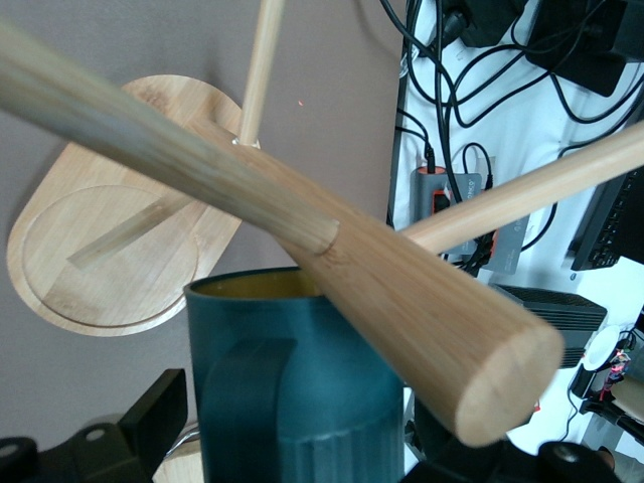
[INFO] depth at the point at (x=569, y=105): 489 millimeters.
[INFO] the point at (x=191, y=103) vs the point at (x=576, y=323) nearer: The point at (x=191, y=103).
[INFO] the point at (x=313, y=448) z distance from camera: 105 millimeters.
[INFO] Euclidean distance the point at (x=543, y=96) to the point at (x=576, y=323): 359 millimeters.
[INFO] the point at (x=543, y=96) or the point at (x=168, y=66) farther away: The point at (x=543, y=96).
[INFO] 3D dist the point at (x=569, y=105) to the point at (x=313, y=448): 547 millimeters.
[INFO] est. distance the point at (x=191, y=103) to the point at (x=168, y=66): 29 millimeters.
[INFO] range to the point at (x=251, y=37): 290 millimeters.
